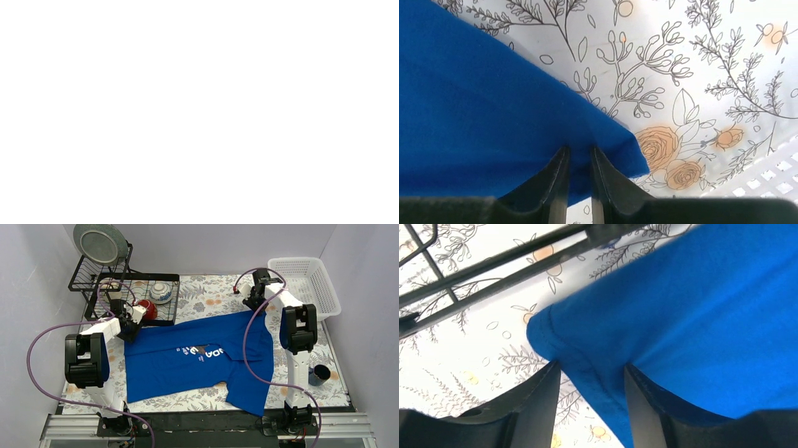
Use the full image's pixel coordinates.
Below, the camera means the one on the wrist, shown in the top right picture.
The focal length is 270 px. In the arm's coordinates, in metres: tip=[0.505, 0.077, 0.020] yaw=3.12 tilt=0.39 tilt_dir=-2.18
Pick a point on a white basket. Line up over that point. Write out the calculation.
White basket: at (778, 168)
Going straight down, the gripper lands at: (579, 151)
Offset right in the picture ≈ 0.156 m
Offset up in the picture ≈ -0.045 m
Picture right, in the arm's axes = (cos(yaw), sin(yaw)) = (cos(3.12), sin(3.12)) = (-1.000, 0.022)
Picture up, in the arm's axes = (-sin(yaw), cos(yaw)) = (-0.022, -1.000)
Move = offset right * picture right + offset up * picture up = 0.156 * (-1.000, 0.022) + (-0.045) * (-0.022, -1.000) = (-0.155, 0.048) m
New position = tip + move = (0.505, 0.077) + (-0.155, 0.048) = (0.350, 0.125) m
Length of the move = sqrt((-0.155)^2 + 0.048^2) = 0.162 m
Lined up before moving (within 0.02 m)? 0.162 >= 0.02, so no
